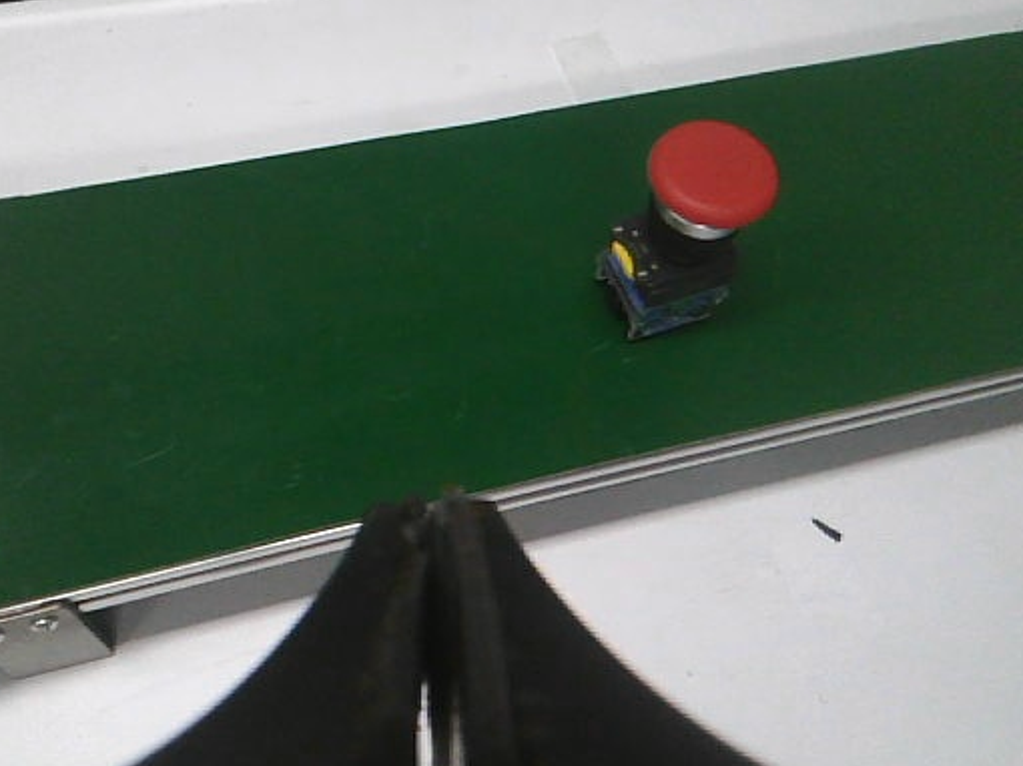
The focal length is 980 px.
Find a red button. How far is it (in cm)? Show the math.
Position in the image: (715, 173)
Opposite edges: (648, 174), (777, 174)
Apparent size = 777 - 648 = 129 px
True size ~ 3.6 cm
Distance from the camera = focal length * true size / apparent size = 980 * 3.6 / 129 = 27.3 cm
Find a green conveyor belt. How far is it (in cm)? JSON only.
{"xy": [51, 394], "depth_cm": 32.0}
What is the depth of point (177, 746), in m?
0.068
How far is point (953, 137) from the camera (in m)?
0.397
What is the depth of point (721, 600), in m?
0.373
